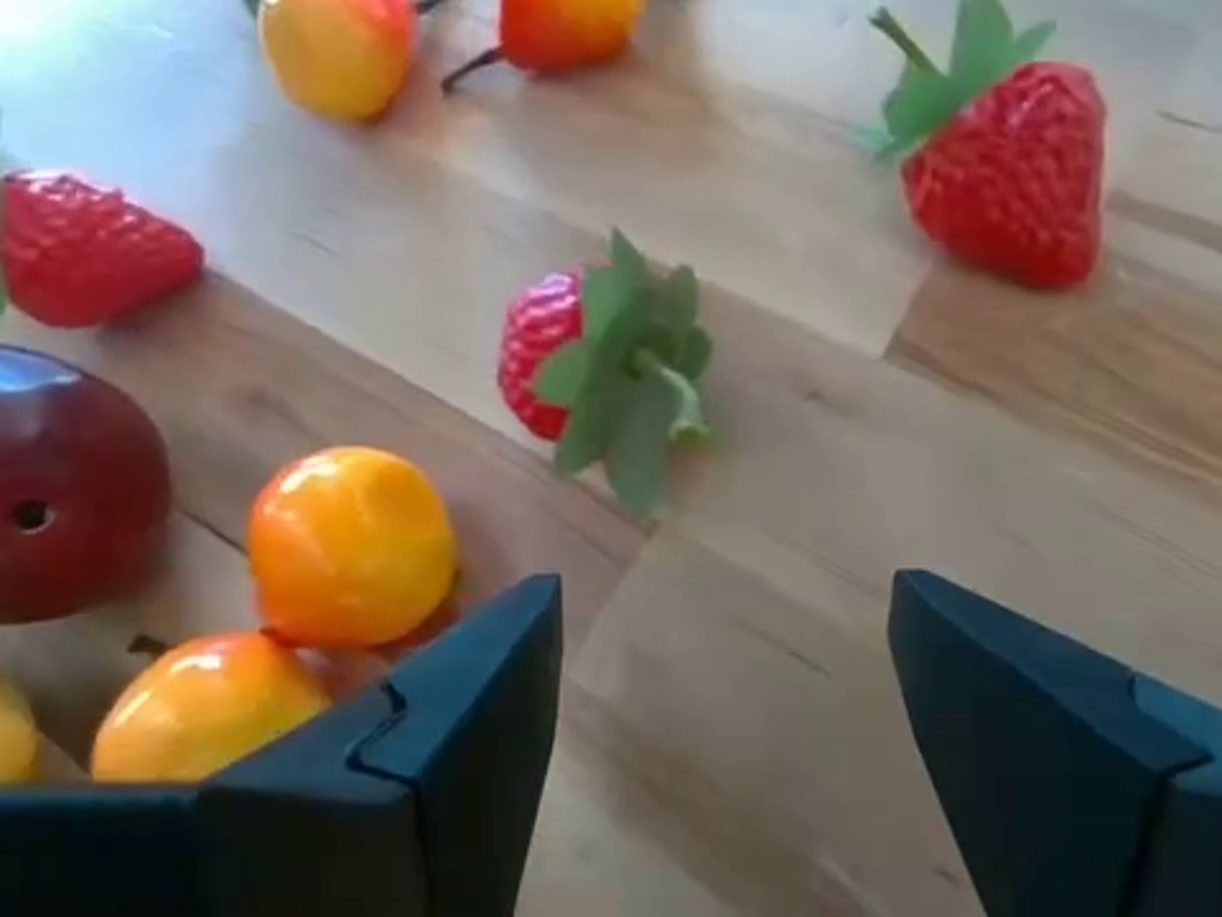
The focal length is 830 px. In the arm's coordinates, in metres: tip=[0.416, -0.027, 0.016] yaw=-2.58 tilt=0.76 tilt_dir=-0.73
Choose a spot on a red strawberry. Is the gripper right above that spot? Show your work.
Red strawberry: pixel (39, 240)
Going straight down, the gripper lands at: (769, 629)
Error right in the picture: about -0.131 m
Error up in the picture: about 0.072 m
Picture right, in the arm's axes = (cos(yaw), sin(yaw)) = (cos(-2.58), sin(-2.58)) = (-0.846, -0.533)
Picture up, in the arm's axes = (-sin(yaw), cos(yaw)) = (0.533, -0.846)
Move = error right * picture right + error up * picture up = -0.131 * (-0.846, -0.533) + 0.072 * (0.533, -0.846) = (0.149, 0.009) m
Goal = tip + move = (0.416, -0.027) + (0.149, 0.009) = (0.565, -0.018) m
Distance to move = sqrt(0.149^2 + 0.009^2) = 0.149 m
Lined up (within 0.02 m)? 0.149 >= 0.02, so no
